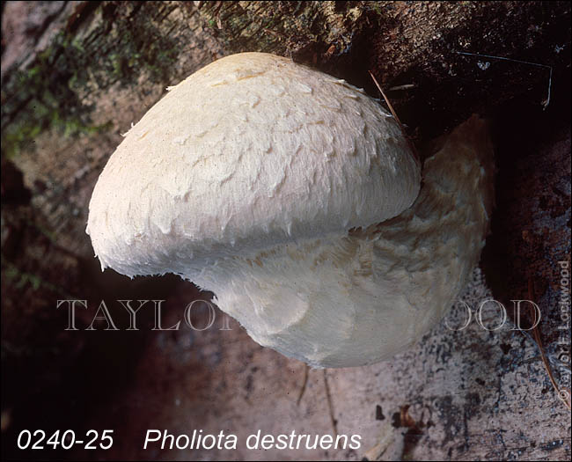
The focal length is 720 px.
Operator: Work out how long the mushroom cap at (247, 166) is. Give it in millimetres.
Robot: 84 mm
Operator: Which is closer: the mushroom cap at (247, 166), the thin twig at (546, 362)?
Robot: the mushroom cap
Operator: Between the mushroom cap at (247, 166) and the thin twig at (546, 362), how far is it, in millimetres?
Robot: 132 mm
